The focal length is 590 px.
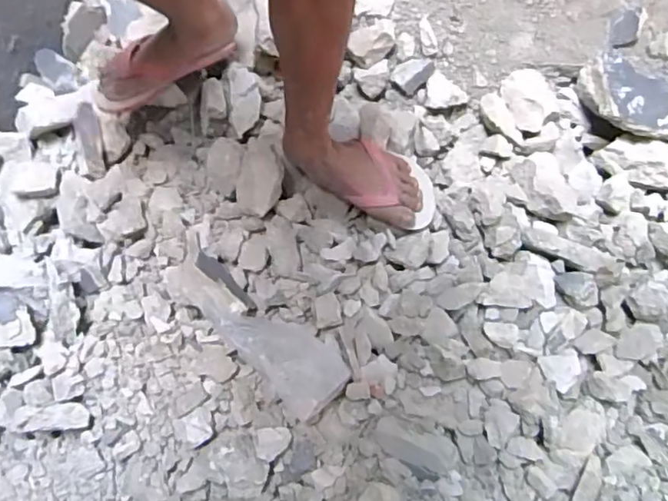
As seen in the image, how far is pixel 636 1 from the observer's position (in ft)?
3.23

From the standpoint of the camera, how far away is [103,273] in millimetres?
948

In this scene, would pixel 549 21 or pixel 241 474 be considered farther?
pixel 549 21

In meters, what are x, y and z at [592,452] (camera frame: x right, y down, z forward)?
(0.365, 0.285, 0.808)

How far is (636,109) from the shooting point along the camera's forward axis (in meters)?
0.87

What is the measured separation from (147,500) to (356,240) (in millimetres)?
490

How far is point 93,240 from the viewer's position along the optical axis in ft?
3.16

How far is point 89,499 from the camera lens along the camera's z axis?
869 mm

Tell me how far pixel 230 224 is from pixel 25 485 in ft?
1.59

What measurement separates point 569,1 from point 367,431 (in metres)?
0.79

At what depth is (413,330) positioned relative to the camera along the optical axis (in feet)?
2.83

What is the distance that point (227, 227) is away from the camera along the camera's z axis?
99.6cm

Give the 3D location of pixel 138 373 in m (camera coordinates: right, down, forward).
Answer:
(-0.294, 0.185, 0.905)

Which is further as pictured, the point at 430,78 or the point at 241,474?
the point at 430,78

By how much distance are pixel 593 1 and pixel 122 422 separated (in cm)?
102.3

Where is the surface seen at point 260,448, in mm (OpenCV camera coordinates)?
(-103, 279, 833)

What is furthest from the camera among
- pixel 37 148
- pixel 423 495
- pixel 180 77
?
pixel 37 148

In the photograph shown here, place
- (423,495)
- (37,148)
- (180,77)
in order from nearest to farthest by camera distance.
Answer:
(423,495), (180,77), (37,148)

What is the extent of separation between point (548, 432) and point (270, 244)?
19.21 inches

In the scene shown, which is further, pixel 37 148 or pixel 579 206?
pixel 37 148

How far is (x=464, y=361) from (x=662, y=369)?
0.29m

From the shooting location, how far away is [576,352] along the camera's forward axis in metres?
0.87

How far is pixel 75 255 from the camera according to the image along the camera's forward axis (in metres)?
0.93
